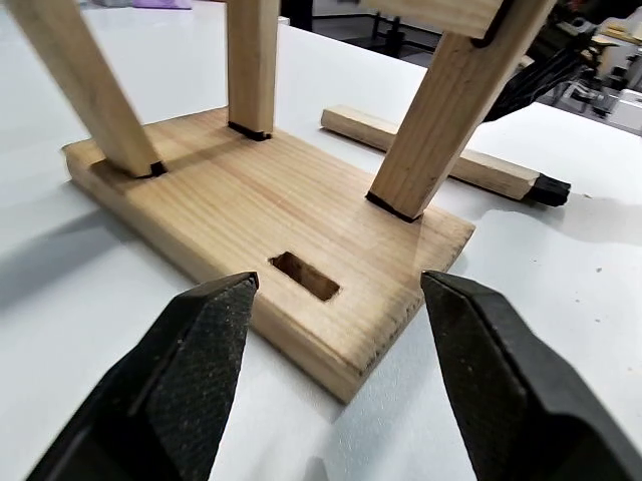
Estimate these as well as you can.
Q1. Depth estimate for point (276, 459), please. (Unit: millimeters)
A1. About 115mm.

Q2. Which would the camera see as farther away: point (517, 214) or point (578, 46)?
A2. Point (517, 214).

Q3. From where this photo was taken, how far away is point (446, 213) in millimeters?
A3. About 213mm.

